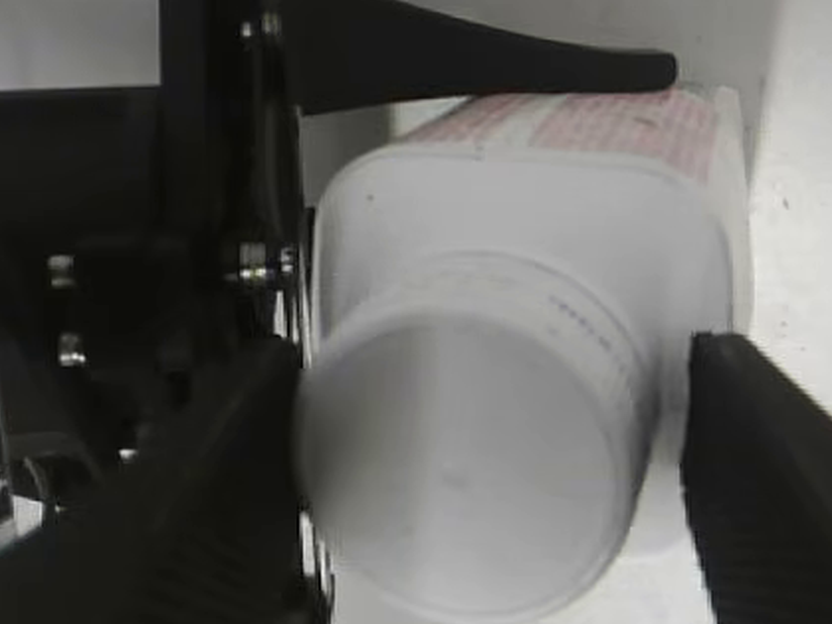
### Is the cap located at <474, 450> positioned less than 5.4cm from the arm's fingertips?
yep

